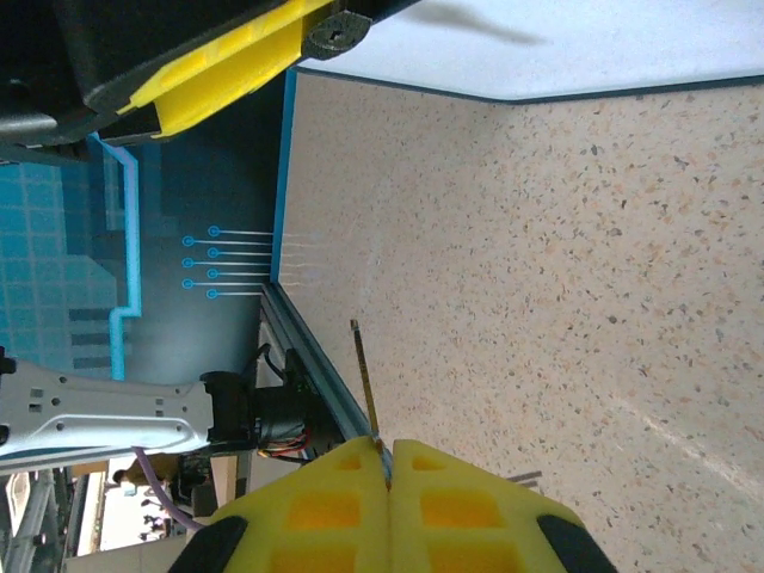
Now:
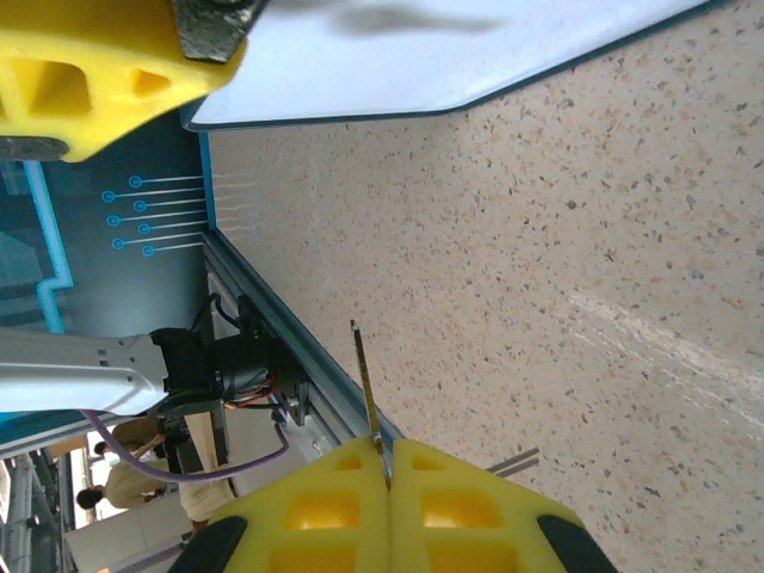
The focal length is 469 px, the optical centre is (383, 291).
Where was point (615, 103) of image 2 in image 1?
[656, 239]
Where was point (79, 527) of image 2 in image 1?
[81, 554]
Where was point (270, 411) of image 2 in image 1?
[298, 465]
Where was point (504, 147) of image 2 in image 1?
[555, 259]
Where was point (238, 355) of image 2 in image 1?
[279, 405]
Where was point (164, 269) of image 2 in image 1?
[223, 312]
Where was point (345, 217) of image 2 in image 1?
[403, 294]
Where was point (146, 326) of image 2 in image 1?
[198, 365]
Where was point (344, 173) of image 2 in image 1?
[407, 255]
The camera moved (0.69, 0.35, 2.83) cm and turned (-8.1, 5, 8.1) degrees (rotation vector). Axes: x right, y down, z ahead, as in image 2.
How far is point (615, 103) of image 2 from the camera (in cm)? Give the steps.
In image 1: (656, 239)
Lens distortion: small
With the camera's turn undone = (656, 239) rotated by (8.1, -5, -8.1) degrees = (597, 139)
Disparity in y = 139 - 103 = 36 px
Pixels from centre = 139 - 291 = -152 px
Depth = (focal length * move down - pixels from centre * move ahead) / disparity = (469 * 0.35 - (-152) * 2.83) / 36 = (164.15 - (-430.16)) / 36 = 594.31 / 36 = 16.5 cm
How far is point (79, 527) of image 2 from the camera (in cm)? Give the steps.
In image 1: (81, 554)
Lens distortion: small
With the camera's turn undone = (81, 554) rotated by (8.1, -5, -8.1) degrees = (81, 526)
Disparity in x = 81 - 79 = 2 px, too small to triangulate
Depth ≈ 547.8 cm
